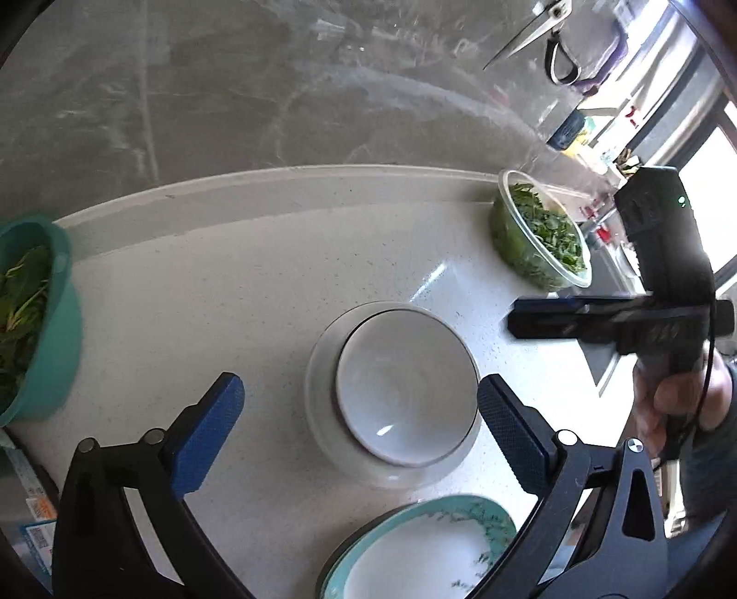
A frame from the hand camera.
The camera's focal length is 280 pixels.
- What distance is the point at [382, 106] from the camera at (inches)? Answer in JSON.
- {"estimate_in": 11.0}
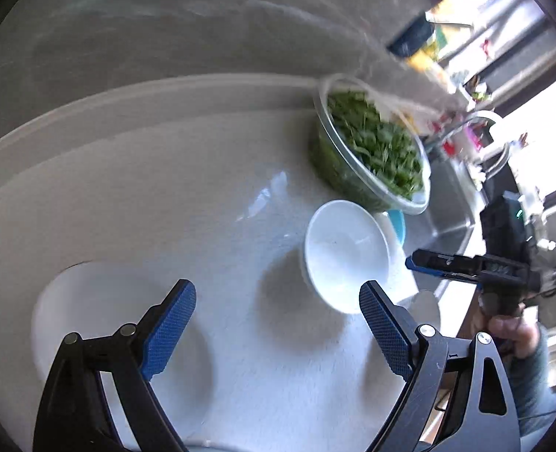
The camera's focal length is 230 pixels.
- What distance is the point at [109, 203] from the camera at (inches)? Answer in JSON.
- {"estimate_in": 7.9}
